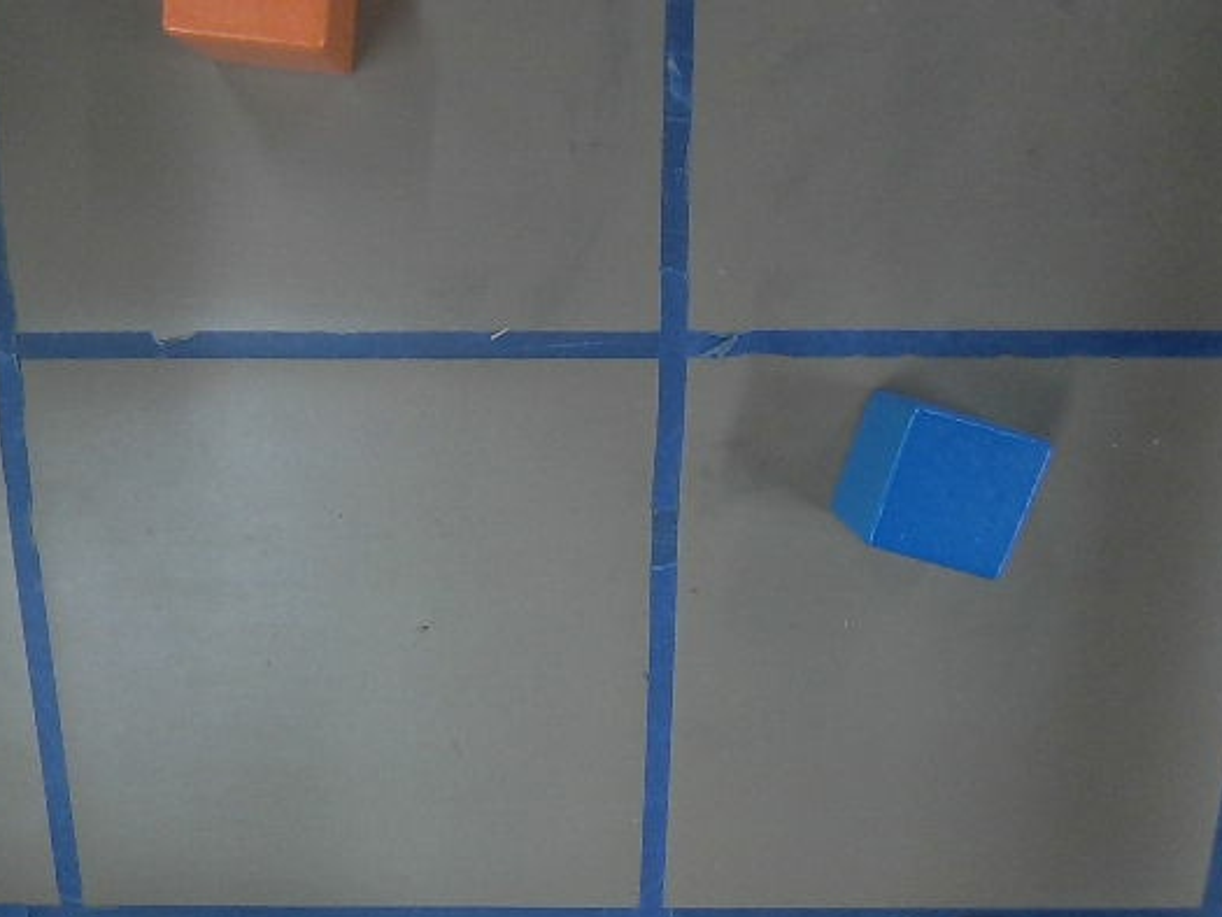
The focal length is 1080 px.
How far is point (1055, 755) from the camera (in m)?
0.437
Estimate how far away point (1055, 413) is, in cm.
40.0
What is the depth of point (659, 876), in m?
0.453
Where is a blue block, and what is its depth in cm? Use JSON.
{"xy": [939, 482], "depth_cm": 35.6}
